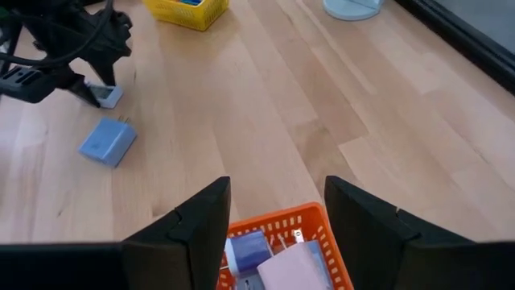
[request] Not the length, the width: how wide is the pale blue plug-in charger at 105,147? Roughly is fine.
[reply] The pale blue plug-in charger at 105,147 has a width of 50 mm.
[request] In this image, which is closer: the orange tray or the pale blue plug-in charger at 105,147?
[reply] When the orange tray and the pale blue plug-in charger at 105,147 are compared by distance to the camera, the closer is the orange tray.
